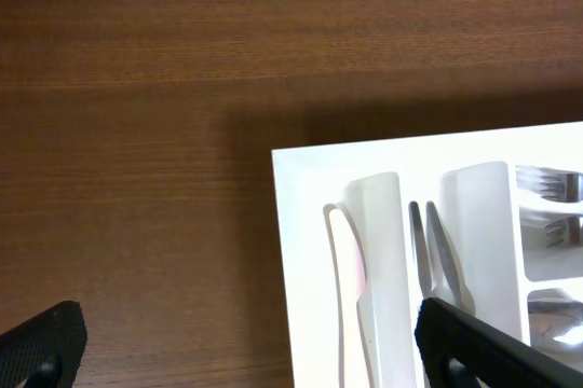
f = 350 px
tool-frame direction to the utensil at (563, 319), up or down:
Down
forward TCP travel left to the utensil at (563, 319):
14.7 centimeters
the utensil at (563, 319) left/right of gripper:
Right
